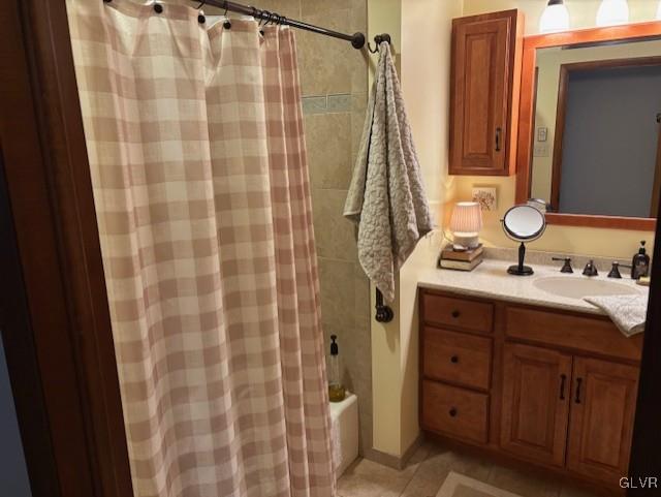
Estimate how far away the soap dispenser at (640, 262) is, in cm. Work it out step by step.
Endpoints: (642, 240), (638, 279)
Actual size ≈ 17.3 cm
Size in the image = √((642 − 638)² + (279 − 240)²) = 39 px
Focal length ≈ 480 px
Depth = focal length × actual size / size in the image = 480 × 17.3 / 39 = 212.9 cm
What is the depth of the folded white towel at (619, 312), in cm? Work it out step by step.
Endpoints: (584, 300), (648, 296)
Actual size ≈ 23.7 cm
Size in the image = √((648 − 584)² + (300 − 296)²) = 64 px
Depth = focal length × actual size / size in the image = 480 × 23.7 / 64 = 177.8 cm
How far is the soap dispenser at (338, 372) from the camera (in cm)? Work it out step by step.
Endpoints: (333, 334), (338, 402)
Actual size ≈ 32.0 cm
Size in the image = √((338 − 333)² + (402 − 334)²) = 68 px
Depth = focal length × actual size / size in the image = 480 × 32.0 / 68 = 225.9 cm
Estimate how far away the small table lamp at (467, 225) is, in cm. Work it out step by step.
Endpoints: (466, 201), (466, 249)
Actual size ≈ 24.2 cm
Size in the image = 249 − 201 = 48 px
Depth = focal length × actual size / size in the image = 480 × 24.2 / 48 = 242.0 cm
